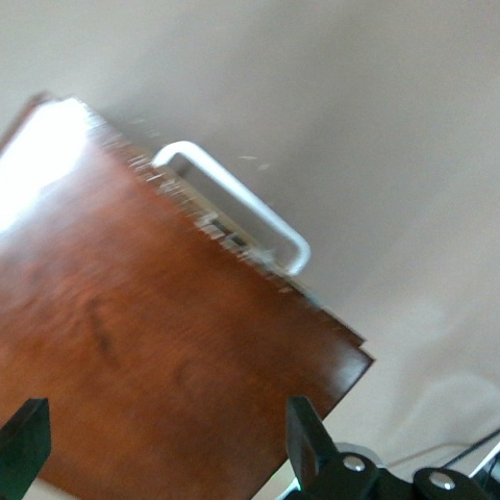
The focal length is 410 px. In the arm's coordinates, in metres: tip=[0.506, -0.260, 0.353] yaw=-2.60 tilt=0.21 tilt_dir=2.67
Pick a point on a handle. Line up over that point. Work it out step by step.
Handle: at (286, 231)
Going straight down, the gripper lands at: (157, 284)
Gap right in the picture ≈ 0.176 m
Gap up in the picture ≈ -0.012 m, ignoring height (the point only appears above the landing spot because of the viewpoint)
Picture right, in the arm's axes = (cos(yaw), sin(yaw)) = (cos(-2.60), sin(-2.60)) = (-0.857, -0.516)
Picture up, in the arm's axes = (-sin(yaw), cos(yaw)) = (0.516, -0.857)
Move = gap right × picture right + gap up × picture up = 0.176 × (-0.857, -0.516) + (-0.012) × (0.516, -0.857) = (-0.157, -0.081) m
New position = tip + move = (0.506, -0.260) + (-0.157, -0.081) = (0.349, -0.341) m
Distance to move = √((-0.157)² + (-0.081)²) = 0.177 m
Lined up before the move (within 0.02 m)? 0.177 ≥ 0.02, so no
